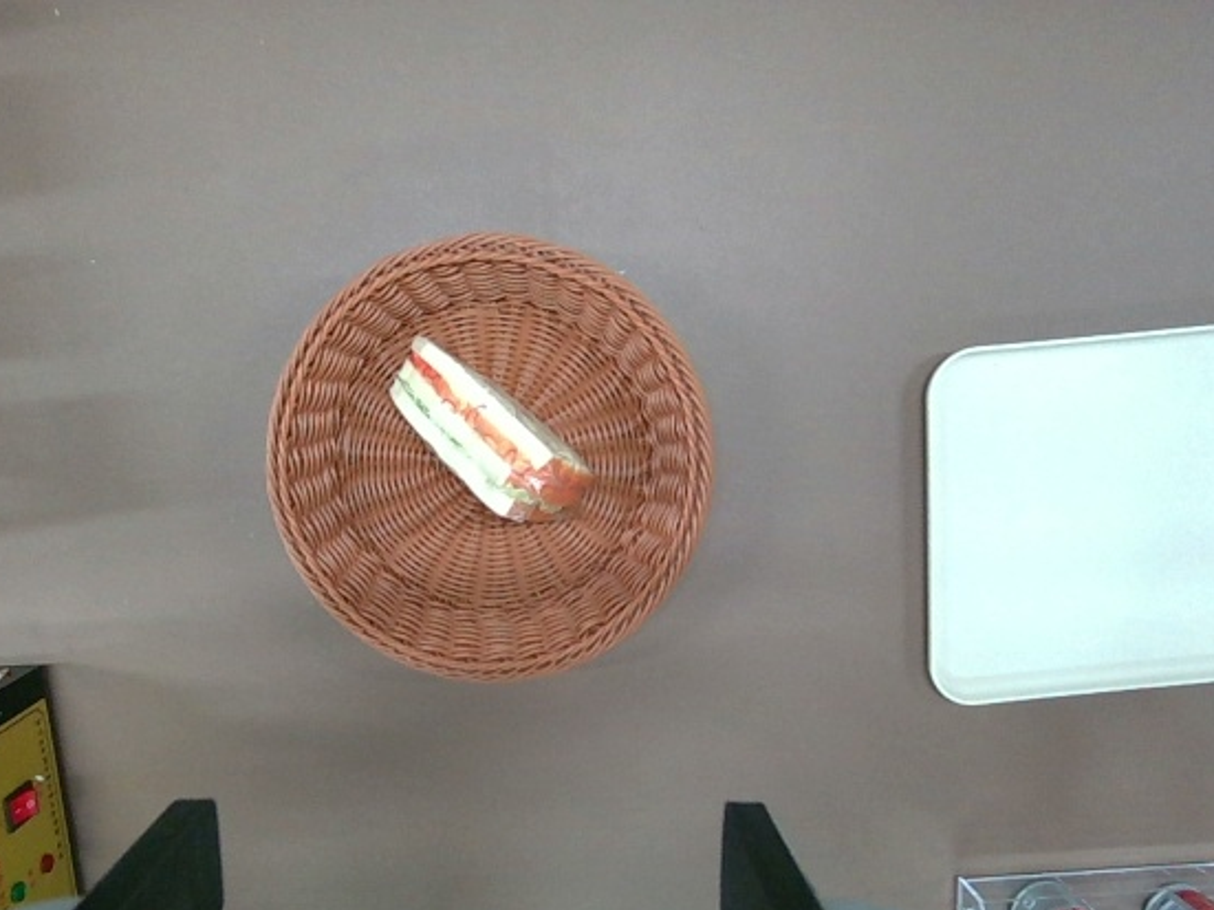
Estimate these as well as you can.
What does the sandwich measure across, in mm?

55

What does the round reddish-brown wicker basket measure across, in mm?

292

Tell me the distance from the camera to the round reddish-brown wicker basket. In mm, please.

610

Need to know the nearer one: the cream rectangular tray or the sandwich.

sandwich

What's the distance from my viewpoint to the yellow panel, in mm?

587

